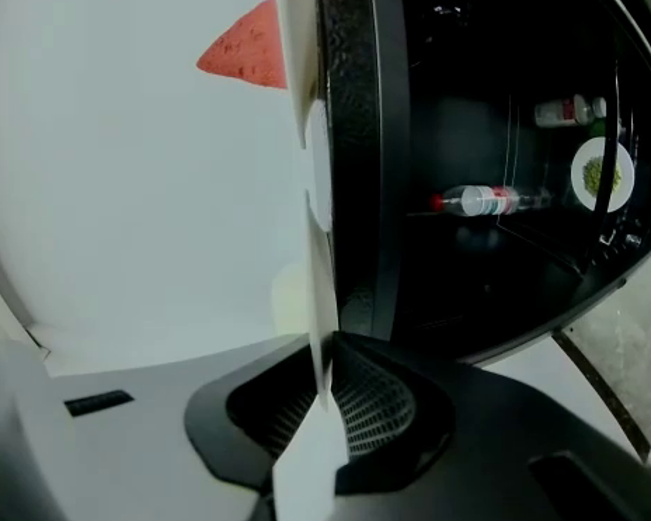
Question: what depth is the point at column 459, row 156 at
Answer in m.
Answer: 0.360 meters

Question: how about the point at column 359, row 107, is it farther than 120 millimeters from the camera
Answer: No

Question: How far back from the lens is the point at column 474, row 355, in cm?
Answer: 16.2 centimeters

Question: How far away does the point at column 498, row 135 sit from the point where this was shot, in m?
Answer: 0.332 meters

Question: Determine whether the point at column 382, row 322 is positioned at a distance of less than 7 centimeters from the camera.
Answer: No

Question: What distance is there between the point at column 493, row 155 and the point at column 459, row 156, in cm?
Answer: 9.0 centimeters

